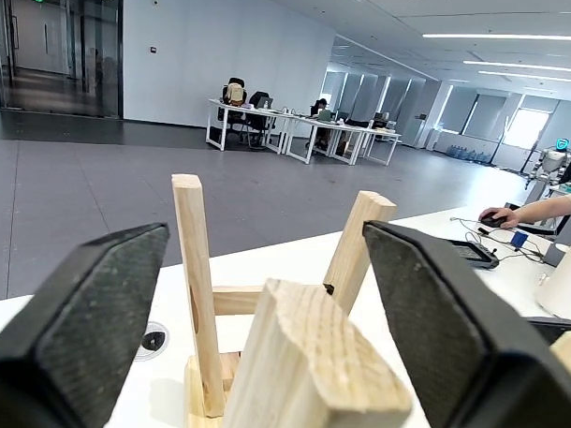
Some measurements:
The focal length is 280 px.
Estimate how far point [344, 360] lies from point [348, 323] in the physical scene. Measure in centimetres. 1.7 centimeters
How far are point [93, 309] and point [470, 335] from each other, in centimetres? 8.0 centimeters
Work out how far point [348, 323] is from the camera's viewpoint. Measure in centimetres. 8.8 centimeters
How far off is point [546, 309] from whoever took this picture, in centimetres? 60.1 centimeters
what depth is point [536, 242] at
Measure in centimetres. 98.1 centimeters
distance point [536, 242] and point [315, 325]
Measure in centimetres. 124.0 centimeters
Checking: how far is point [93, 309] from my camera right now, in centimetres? 6.3 centimeters
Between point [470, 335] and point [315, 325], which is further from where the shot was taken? point [315, 325]
